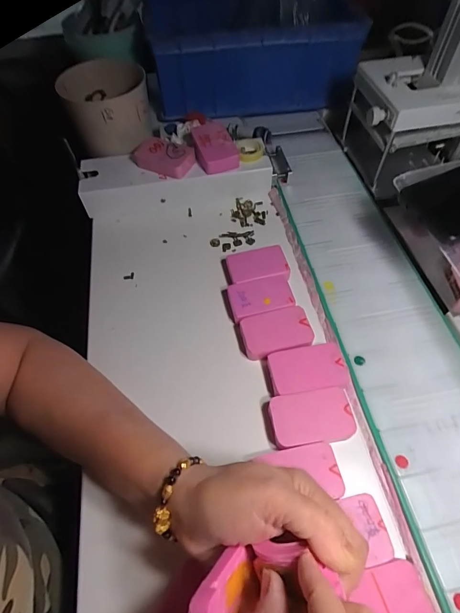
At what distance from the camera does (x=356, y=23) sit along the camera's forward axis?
1.837 feet

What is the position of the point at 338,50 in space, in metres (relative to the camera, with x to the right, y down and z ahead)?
(0.177, -0.416, 0.582)

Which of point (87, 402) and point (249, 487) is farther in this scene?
point (87, 402)

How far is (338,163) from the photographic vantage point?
542 millimetres

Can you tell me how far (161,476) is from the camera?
238 millimetres

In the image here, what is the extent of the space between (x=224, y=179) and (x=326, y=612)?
45.0 centimetres

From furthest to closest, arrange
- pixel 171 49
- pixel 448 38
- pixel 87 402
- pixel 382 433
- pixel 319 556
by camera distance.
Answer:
pixel 171 49 > pixel 448 38 > pixel 382 433 > pixel 87 402 > pixel 319 556

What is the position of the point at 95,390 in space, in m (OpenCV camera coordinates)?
(-0.113, 0.071, 0.299)

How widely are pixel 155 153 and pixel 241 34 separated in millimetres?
251

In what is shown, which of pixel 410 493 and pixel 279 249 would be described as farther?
pixel 279 249

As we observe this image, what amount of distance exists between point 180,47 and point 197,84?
5.4 centimetres

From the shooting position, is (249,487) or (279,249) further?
(279,249)

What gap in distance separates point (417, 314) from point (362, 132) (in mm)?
341

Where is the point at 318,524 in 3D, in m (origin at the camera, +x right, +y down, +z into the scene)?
(0.048, 0.119, 0.195)

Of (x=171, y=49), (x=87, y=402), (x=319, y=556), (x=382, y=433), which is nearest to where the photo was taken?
(x=319, y=556)

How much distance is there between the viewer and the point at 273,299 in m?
0.391

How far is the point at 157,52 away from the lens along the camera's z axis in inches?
20.57

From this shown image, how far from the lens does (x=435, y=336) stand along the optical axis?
37.1cm

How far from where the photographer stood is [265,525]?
0.204 meters

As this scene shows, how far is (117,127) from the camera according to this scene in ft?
1.589

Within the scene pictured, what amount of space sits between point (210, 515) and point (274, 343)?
0.184 m

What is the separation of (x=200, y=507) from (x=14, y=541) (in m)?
0.128

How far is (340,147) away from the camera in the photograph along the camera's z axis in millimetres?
579
